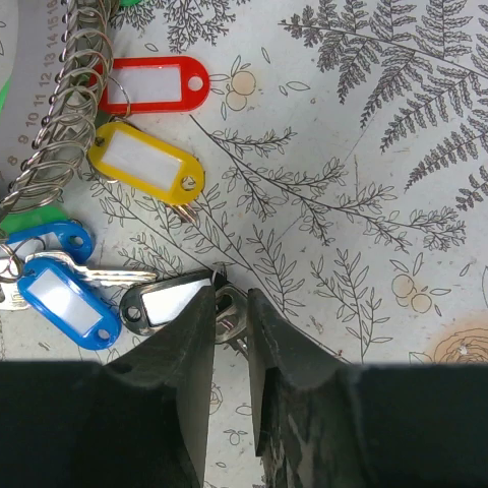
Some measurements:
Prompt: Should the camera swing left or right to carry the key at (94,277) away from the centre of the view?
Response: Right.

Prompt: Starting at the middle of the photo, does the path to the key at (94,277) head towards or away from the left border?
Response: Towards.

